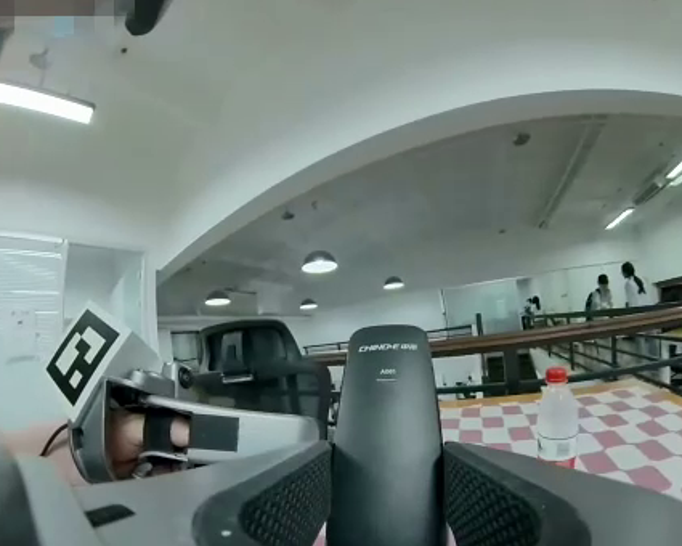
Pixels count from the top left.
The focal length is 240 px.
Can you tell how much farther the camera is from point (x=560, y=151) than from point (x=350, y=140)? Roughly 1.08 meters.
How far away does point (x=536, y=272) sit from the point where this was shot? Roughly 4.31 meters.
Could you estimate how far the black telephone handset at pixel (x=384, y=477) is from the camera? Roughly 0.08 meters.
How far does the camera sit from point (x=289, y=211)? Roughly 3.91 meters.
Point (x=523, y=294) or point (x=578, y=135), farther from camera? Point (x=523, y=294).
